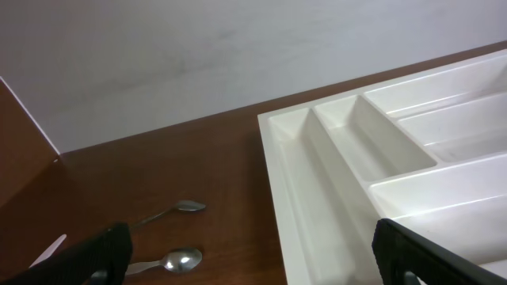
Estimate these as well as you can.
<question>Teleop check — nudging the hand 5 cm forward, would it still be short of the spoon located at 182,260? True or false?</question>
<answer>True.</answer>
<question>How much more forward travel do the fingers need to be level with the white container located at 386,150? Use centimetres. No need to be exact. Reply in plain English.</question>
<answer>The forward offset of the white container located at 386,150 from the gripper's fingertips along the gripper's pointing direction is 24 cm.</answer>
<question>Estimate the sideways and vertical offset of the spoon located at 182,260 from the gripper's line of sight. Use centimetres. No need to be exact. Reply in plain English.</question>
<answer>For the TCP to aim directly at the spoon located at 182,260, the required in-plane correction is 8 cm to the left and 17 cm down.</answer>
<question>left or right of the jaws: the white container located at 386,150
Reply in plain English.</question>
<answer>With the gripper as reference, the white container located at 386,150 sits to the right.</answer>
